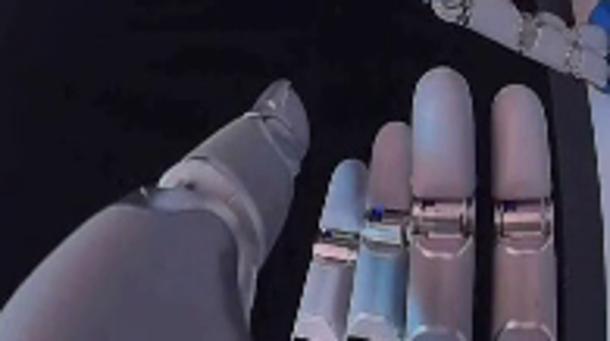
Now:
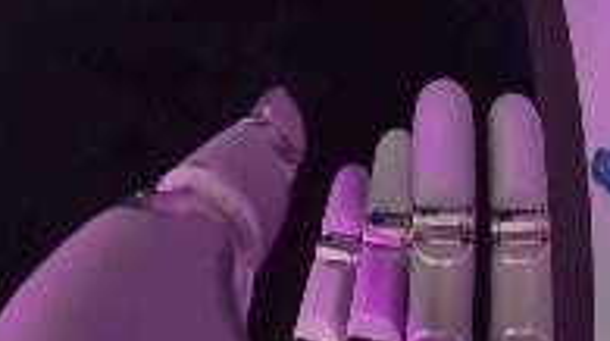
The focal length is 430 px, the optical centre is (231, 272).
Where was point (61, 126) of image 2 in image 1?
[89, 172]
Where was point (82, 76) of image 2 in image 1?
[112, 123]
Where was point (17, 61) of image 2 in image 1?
[47, 102]
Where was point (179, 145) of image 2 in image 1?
hidden
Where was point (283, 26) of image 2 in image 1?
[310, 85]
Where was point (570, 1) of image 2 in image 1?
[597, 107]
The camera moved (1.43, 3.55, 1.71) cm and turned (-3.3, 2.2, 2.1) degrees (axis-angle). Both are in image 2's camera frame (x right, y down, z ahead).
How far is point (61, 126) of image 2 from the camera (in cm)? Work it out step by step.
Same point in image 1: (89, 172)
Lens distortion: too large to triangulate
Depth ≈ 83.4 cm
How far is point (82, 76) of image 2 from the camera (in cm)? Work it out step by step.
Same point in image 1: (112, 123)
Lens distortion: too large to triangulate
Depth ≈ 84.7 cm
